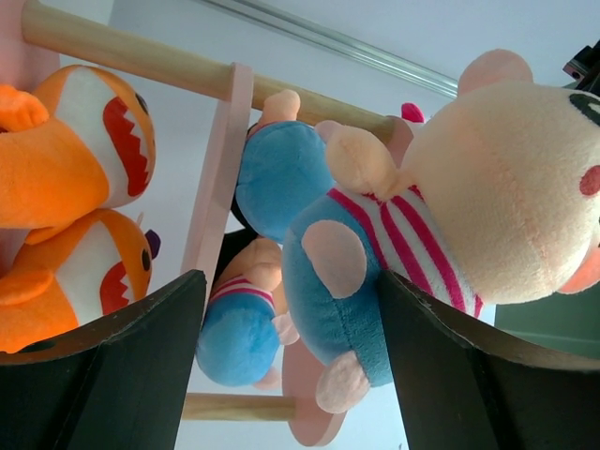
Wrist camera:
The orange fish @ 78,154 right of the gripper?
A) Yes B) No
B

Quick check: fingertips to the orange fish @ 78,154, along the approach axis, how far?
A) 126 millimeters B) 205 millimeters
A

